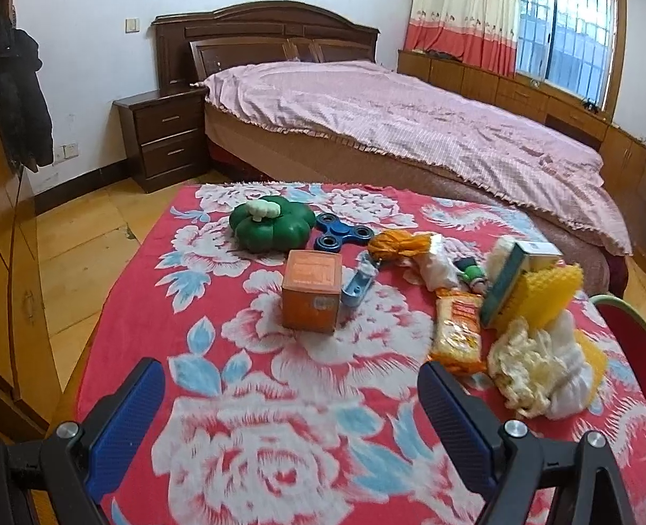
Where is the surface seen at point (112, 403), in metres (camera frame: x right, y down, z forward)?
(-0.058, 0.040, 0.071)

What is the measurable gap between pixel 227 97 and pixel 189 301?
58.38 inches

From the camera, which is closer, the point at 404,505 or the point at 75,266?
the point at 404,505

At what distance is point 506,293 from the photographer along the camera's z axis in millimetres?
246

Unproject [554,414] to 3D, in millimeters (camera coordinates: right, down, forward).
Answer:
(184, 114, 184)

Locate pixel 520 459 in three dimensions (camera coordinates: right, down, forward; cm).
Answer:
(4.8, 4.5, 5.5)

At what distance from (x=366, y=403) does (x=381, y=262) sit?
0.164 metres

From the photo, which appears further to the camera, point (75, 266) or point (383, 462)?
point (75, 266)

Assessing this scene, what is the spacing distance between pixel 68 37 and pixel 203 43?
2.722 feet

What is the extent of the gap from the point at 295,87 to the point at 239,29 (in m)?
0.779

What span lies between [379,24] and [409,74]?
664 millimetres

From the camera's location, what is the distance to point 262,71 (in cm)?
164.3

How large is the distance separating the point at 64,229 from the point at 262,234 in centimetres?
156.7

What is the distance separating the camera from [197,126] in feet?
5.112

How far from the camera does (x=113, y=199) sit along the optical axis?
1.497m

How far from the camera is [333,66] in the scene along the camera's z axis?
2.014m

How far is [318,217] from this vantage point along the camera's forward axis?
391 mm

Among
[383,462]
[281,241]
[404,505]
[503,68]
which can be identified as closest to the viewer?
[404,505]

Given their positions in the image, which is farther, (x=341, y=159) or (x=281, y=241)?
(x=341, y=159)

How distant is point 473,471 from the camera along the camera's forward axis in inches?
2.55

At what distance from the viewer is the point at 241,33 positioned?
171.0 cm

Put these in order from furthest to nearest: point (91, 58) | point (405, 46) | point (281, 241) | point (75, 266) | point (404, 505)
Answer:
1. point (405, 46)
2. point (91, 58)
3. point (75, 266)
4. point (281, 241)
5. point (404, 505)

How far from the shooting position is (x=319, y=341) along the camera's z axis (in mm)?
255
